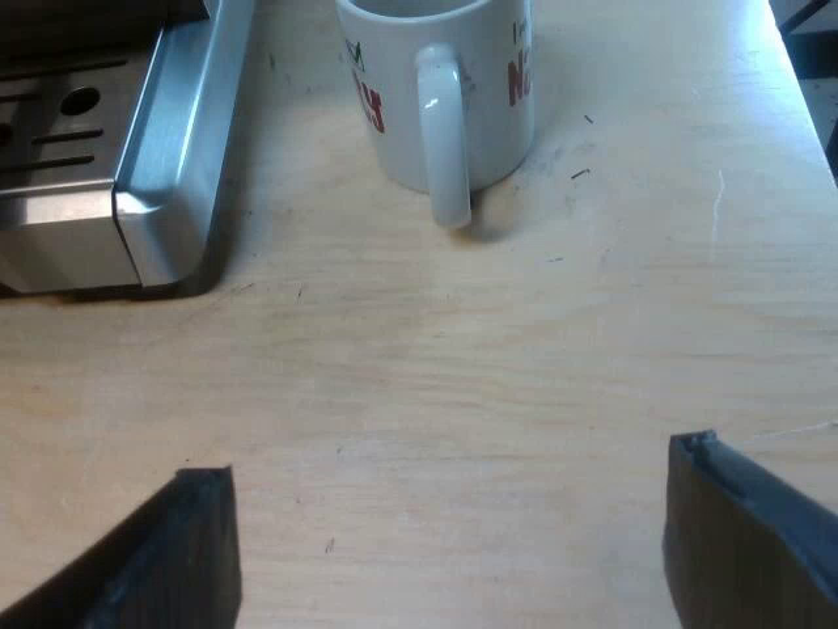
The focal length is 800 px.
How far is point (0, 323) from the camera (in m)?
0.369
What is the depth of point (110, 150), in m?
0.337
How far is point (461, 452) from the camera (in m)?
0.301
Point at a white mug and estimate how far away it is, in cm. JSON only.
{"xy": [437, 85], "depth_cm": 29.8}
